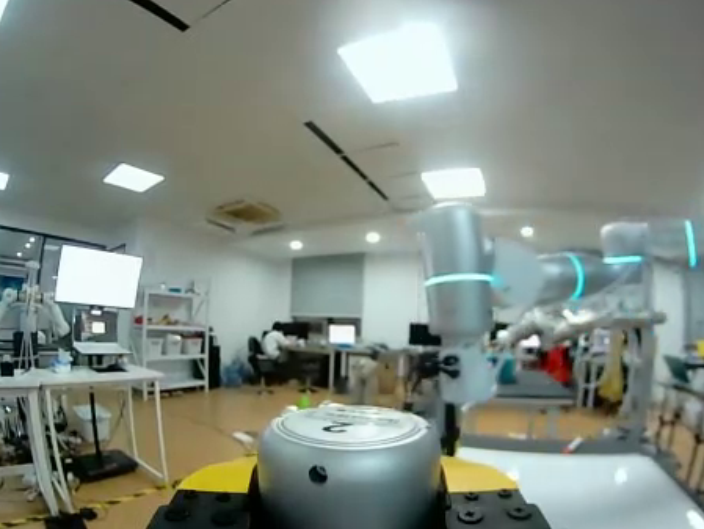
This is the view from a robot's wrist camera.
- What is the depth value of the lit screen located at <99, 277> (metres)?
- 1.69 m
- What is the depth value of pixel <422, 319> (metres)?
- 5.02 m
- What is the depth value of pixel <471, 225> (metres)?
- 0.45 m
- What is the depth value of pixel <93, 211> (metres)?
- 3.79 m
